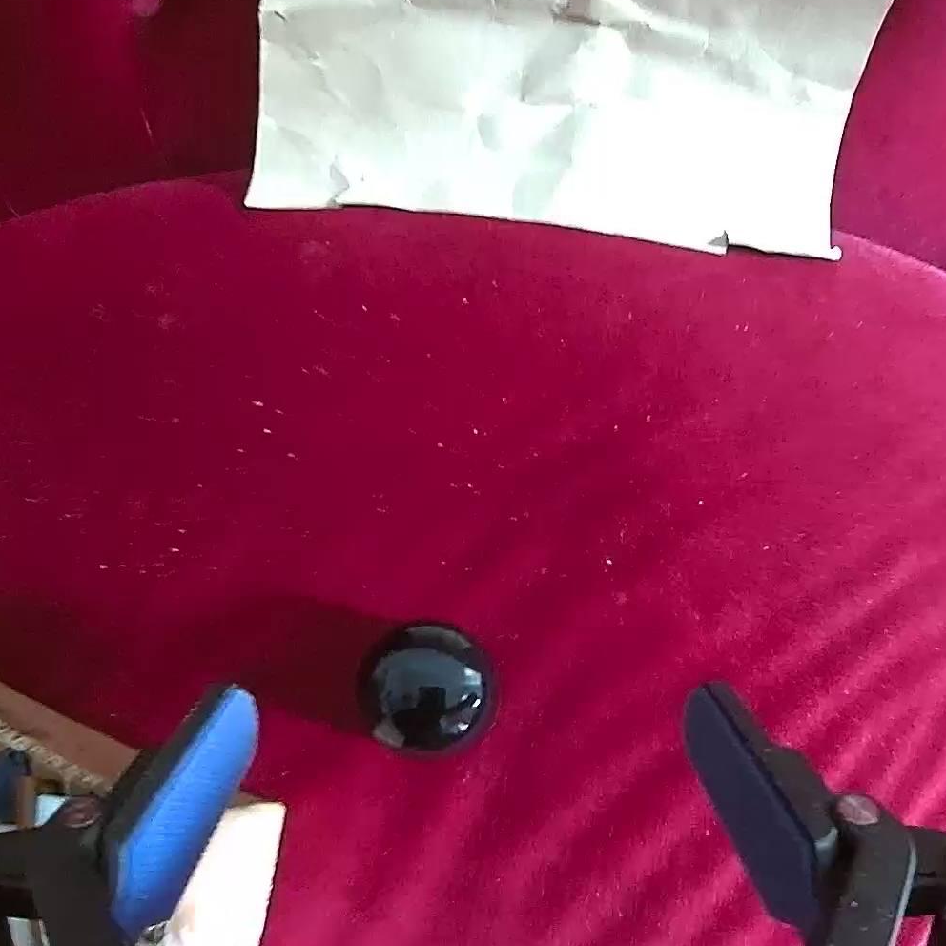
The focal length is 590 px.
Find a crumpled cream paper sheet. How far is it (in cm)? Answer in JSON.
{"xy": [562, 55], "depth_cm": 21.1}
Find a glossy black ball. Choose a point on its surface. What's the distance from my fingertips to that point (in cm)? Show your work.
Where the fingertips would meet: pixel (479, 685), depth ≈ 12.9 cm
Glossy black ball: pixel (425, 701), depth ≈ 13.9 cm
Forward = object depth - fingertip depth = 13.9 - 12.9 = 1.0 cm
Right of the fingertips ≈ -1.3 cm
Down from the fingertips ≈ 0.7 cm
Straight-line distance = √(forward² + right² + down²) = √(1.0² + (-1.3)² + 0.7²) = 1.8 cm
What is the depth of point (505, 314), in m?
0.225
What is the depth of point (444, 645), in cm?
14.3
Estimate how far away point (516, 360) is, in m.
0.216
